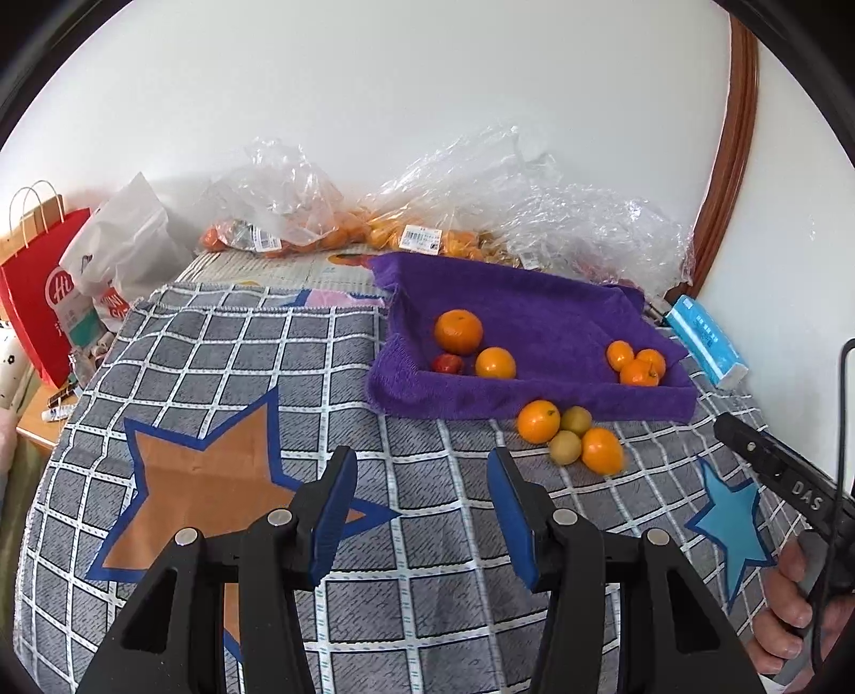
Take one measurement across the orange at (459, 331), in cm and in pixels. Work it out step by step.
Physical size ≈ 4.1 cm
Endpoints: (435, 326), (482, 337)
Size in pixels = √((482 - 435)² + (337 - 326)²) = 48 px
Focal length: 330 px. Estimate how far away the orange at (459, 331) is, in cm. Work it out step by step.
Distance = focal length × physical size / size in pixels = 330 × 4.1 / 48 = 28.2 cm
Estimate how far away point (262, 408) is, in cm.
20.9
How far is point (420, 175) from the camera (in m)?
0.394
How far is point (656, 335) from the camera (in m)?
0.338
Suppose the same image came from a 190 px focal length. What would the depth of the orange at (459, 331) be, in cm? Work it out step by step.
Distance = focal length × physical size / size in pixels = 190 × 4.1 / 48 = 16.2 cm
